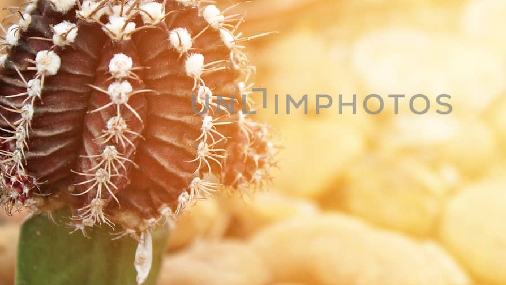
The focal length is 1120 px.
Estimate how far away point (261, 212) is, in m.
0.287
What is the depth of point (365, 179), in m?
0.299
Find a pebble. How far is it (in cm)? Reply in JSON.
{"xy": [357, 266], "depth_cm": 24.6}
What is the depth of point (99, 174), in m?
0.167
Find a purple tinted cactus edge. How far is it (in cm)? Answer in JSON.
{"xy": [112, 95], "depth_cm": 16.7}
